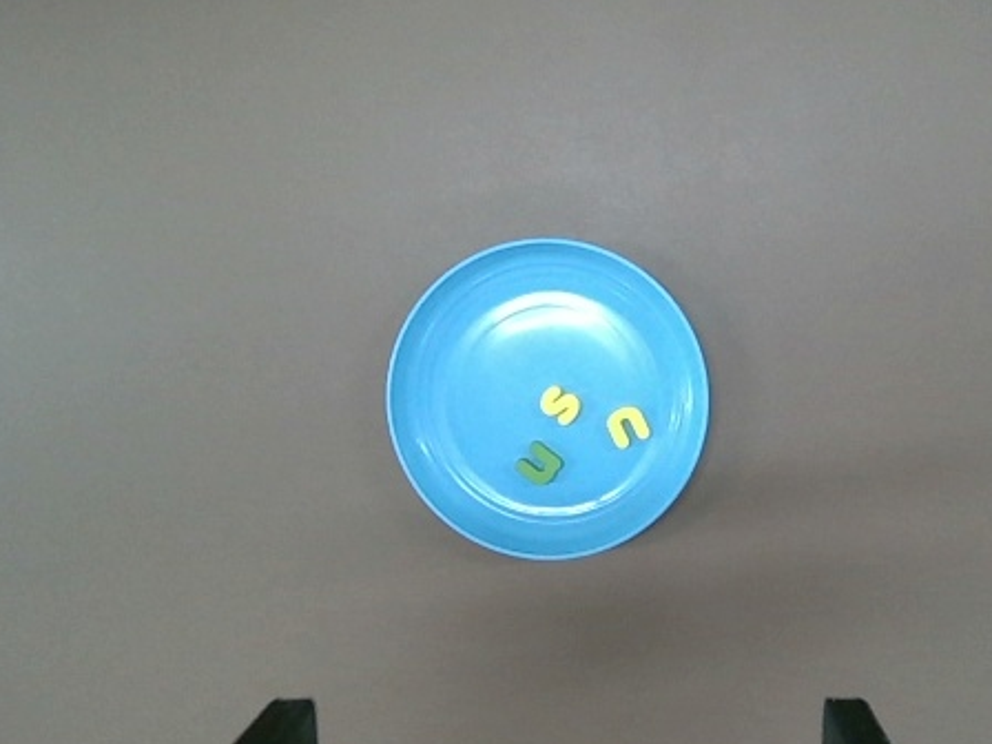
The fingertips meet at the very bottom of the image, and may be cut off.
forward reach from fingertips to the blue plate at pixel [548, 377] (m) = 0.38
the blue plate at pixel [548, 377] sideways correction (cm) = 4 to the left
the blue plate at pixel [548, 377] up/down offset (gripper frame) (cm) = 4 up
